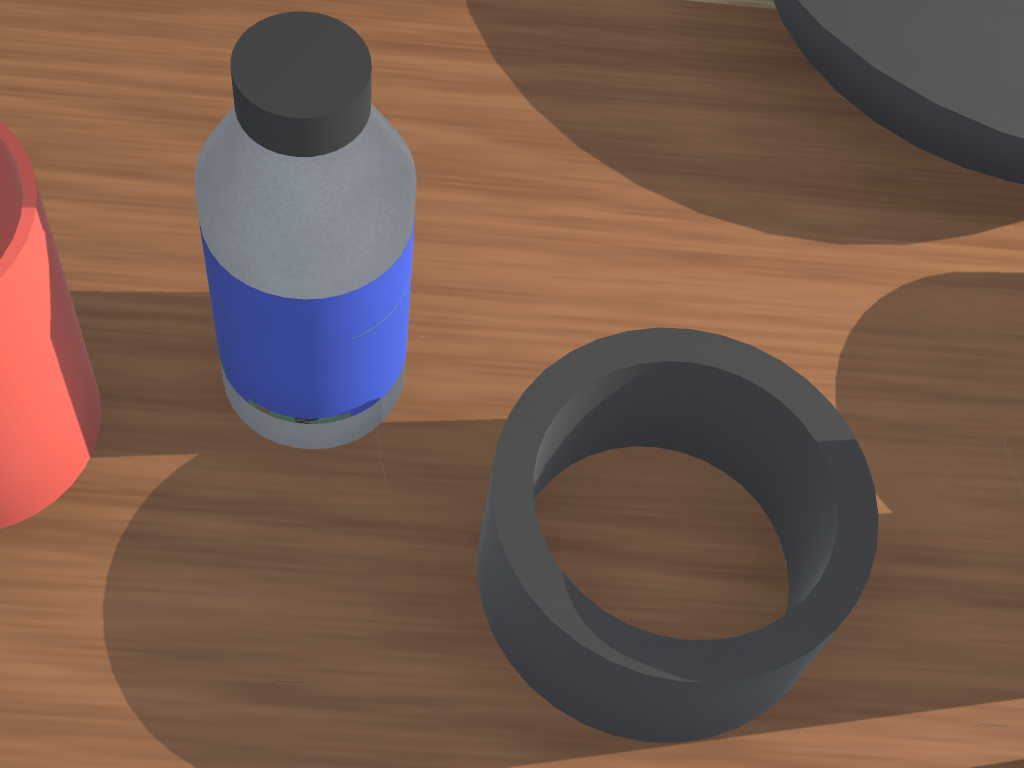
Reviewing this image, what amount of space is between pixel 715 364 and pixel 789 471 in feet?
0.121

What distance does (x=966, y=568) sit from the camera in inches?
16.47

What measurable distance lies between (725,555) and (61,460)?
0.593ft

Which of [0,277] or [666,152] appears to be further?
[666,152]

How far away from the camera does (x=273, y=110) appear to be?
312mm

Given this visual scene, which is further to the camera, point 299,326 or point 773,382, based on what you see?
point 773,382

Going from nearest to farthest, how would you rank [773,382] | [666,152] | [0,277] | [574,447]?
[0,277] < [773,382] < [574,447] < [666,152]

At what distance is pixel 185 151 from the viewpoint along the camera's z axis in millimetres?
465

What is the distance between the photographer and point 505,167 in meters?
0.474

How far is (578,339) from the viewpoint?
444 mm

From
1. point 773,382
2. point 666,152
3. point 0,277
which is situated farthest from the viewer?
point 666,152

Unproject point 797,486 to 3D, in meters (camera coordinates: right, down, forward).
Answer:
(0.076, 0.027, 0.397)

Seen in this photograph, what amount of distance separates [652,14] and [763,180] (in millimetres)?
76

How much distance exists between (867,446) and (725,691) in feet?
0.370

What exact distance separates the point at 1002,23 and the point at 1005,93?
0.106 feet

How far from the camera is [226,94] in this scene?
478mm

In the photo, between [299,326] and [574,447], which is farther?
[574,447]

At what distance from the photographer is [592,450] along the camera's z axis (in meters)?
0.423

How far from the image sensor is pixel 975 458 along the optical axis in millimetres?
436

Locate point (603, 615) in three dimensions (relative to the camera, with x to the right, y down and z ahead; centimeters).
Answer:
(2.1, 5.4, 35.0)

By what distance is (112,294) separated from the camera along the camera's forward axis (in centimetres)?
43.7

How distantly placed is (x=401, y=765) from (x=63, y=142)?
0.727ft

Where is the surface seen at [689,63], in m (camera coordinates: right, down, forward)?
(0.060, -0.108, 0.503)
